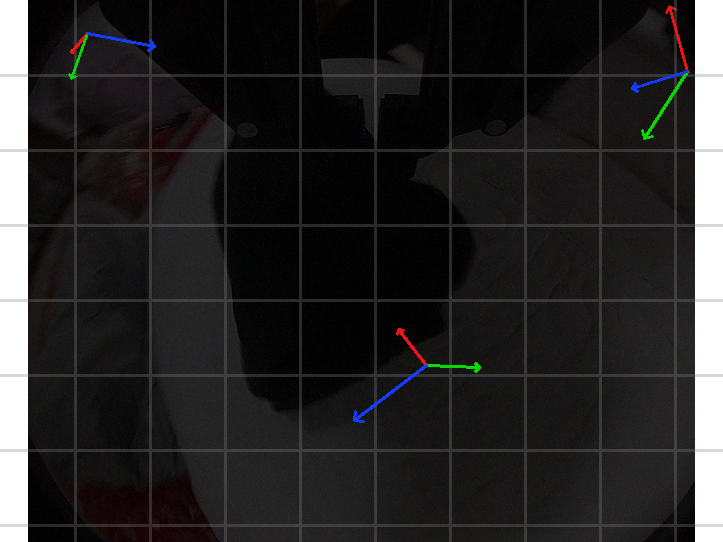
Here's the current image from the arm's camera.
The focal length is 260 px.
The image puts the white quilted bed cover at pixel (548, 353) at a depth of 76 millimetres.
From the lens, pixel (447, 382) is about 92 millimetres away.
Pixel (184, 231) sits 298 millimetres from the camera.
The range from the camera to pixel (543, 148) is 106 millimetres.
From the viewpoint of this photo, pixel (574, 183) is 93 millimetres away.
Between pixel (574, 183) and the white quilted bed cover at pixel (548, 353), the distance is 83 millimetres.
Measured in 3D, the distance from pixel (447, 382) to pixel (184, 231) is 380 millimetres.
